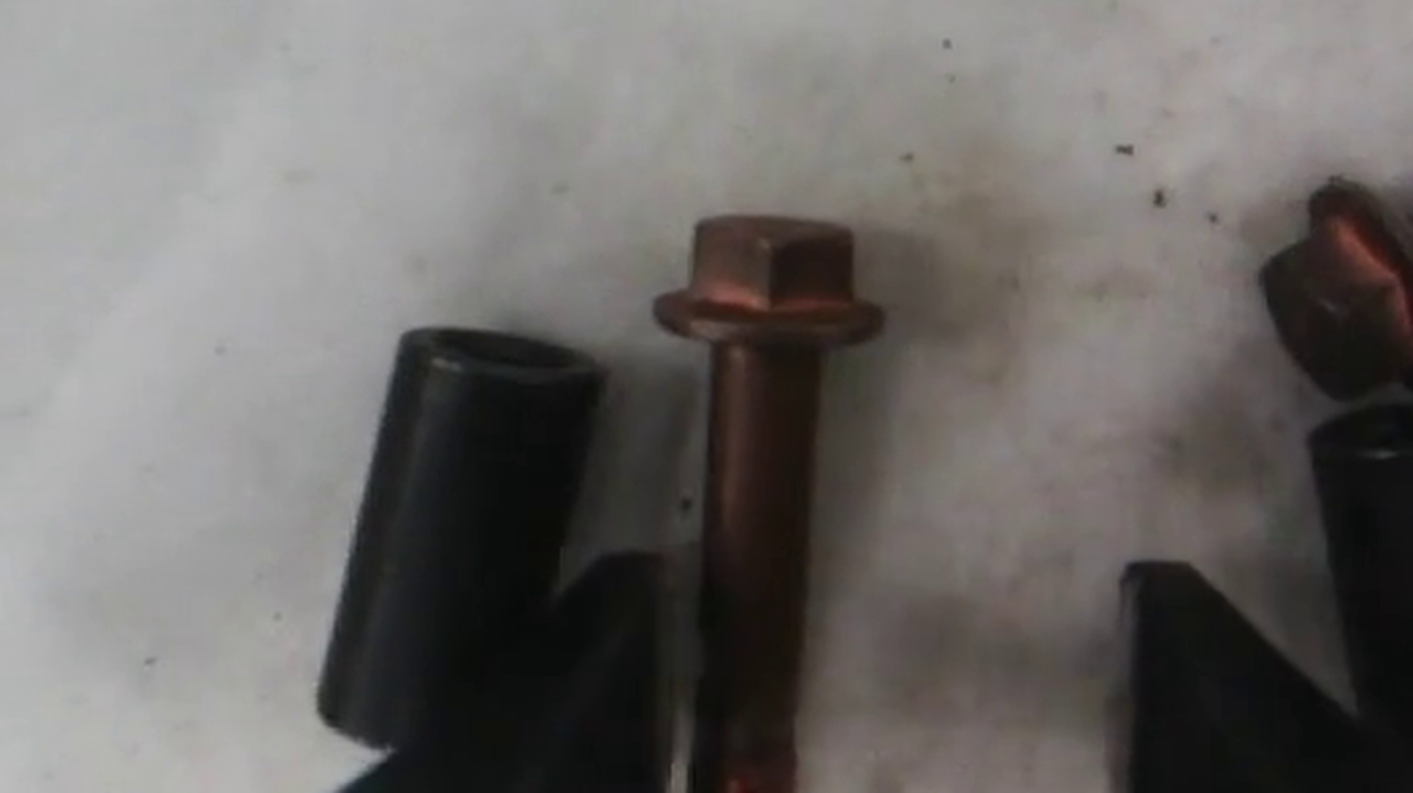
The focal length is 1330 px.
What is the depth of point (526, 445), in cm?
11.2
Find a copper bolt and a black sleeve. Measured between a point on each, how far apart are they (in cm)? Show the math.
Copper bolt: pixel (767, 577), depth ≈ 11.4 cm
Black sleeve: pixel (461, 526), depth ≈ 11.1 cm
Difference in the image plane ≈ 2.6 cm
Depth difference = 11.4 − 11.1 = 0.3 cm
Total distance = √(difference in the image plane² + depth difference²) = √(2.6² + 0.3²) = 2.6 cm
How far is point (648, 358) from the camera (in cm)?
12.4
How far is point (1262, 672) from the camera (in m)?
0.094
